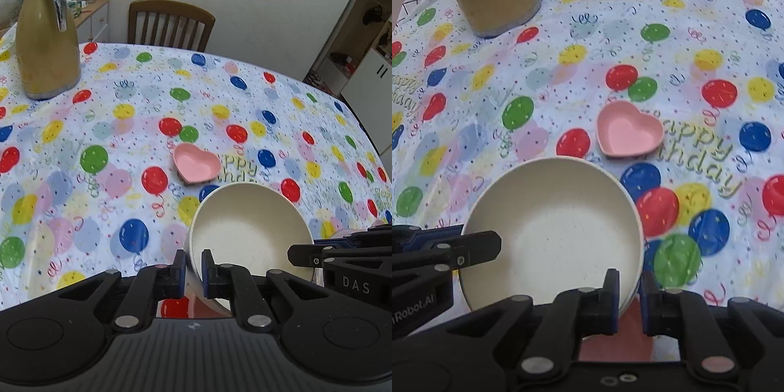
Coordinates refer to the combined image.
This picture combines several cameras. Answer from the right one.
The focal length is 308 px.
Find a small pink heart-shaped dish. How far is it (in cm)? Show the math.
Location: (630, 129)
Endpoints: (596, 130), (662, 126)
Size in the image = √((662 − 596)² + (130 − 126)²) = 66 px
Physical size ≈ 7.2 cm
Distance = focal length × physical size / size in the image = 308 × 7.2 / 66 = 33.6 cm
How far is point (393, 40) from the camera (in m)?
0.418
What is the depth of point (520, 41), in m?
0.411
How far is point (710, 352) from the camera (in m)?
0.061
